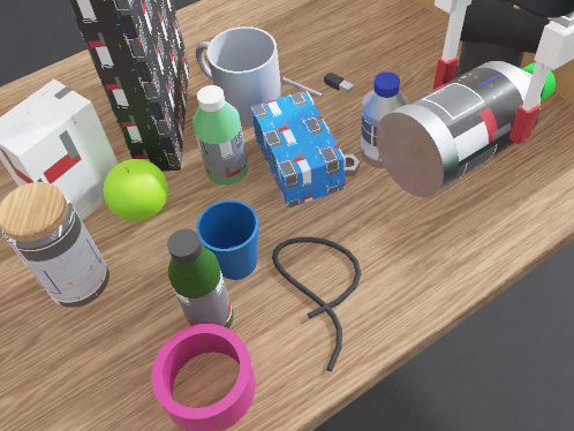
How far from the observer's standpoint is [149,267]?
760 mm

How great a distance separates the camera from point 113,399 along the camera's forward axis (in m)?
0.67

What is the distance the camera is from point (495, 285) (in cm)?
71.3

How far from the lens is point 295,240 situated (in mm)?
760

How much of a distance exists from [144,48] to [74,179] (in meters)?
0.18

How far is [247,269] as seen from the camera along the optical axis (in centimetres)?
72.7

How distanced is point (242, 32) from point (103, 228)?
0.32 m

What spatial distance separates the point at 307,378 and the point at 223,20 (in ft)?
2.00

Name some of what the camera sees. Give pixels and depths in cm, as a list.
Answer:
- bottle [454, 127]: 42.0 cm
- box [299, 148]: 77.1 cm

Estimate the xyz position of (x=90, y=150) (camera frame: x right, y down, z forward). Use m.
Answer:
(-0.230, -0.077, 0.755)

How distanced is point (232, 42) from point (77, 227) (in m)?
0.35

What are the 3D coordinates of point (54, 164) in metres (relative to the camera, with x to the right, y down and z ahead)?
(-0.259, -0.058, 0.721)

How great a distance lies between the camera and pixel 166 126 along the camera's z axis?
0.77m

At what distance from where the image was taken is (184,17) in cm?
102.9

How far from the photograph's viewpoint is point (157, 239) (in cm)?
78.3

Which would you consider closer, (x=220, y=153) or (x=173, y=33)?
(x=220, y=153)
